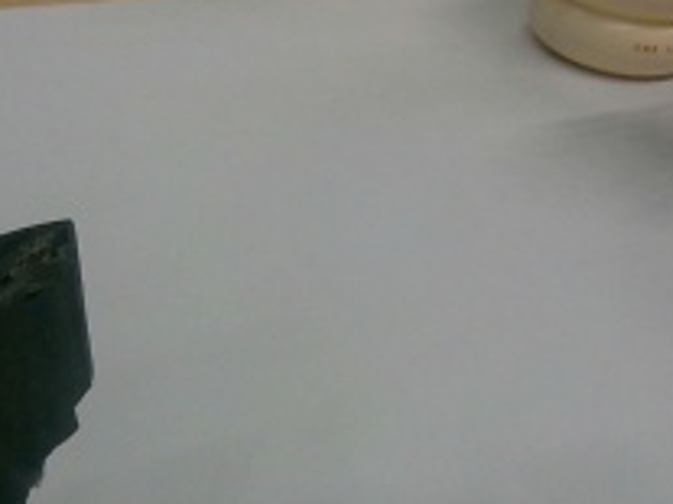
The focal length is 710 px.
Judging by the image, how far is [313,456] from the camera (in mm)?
195

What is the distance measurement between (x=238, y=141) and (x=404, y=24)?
0.159 m

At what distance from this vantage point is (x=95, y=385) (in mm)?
210

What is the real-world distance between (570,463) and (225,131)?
0.653 feet

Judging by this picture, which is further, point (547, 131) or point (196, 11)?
point (196, 11)

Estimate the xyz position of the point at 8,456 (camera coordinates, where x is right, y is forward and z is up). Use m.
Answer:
(-0.033, 0.074, -0.021)

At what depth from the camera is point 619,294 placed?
0.248 metres

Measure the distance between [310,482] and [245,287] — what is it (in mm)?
76

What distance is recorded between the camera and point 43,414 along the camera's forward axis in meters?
0.080

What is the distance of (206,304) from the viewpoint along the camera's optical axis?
0.236 m

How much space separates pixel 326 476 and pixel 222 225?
11.0cm

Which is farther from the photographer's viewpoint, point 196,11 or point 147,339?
point 196,11

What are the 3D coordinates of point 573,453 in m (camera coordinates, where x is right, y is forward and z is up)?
(0.067, 0.199, -0.057)

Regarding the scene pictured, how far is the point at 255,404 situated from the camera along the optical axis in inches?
8.14

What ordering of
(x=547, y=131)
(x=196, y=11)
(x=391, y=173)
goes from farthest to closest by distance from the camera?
1. (x=196, y=11)
2. (x=547, y=131)
3. (x=391, y=173)

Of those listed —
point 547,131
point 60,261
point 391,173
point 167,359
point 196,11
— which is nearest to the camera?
point 60,261

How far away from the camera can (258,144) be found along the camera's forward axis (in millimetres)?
308

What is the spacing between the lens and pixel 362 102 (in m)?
0.340

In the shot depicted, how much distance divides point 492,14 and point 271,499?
0.345 meters

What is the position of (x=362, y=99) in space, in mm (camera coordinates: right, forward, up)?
(13, 344, 75)

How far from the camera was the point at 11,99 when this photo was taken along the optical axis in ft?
1.071

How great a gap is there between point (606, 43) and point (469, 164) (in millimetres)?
123

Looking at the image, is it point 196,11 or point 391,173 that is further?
point 196,11
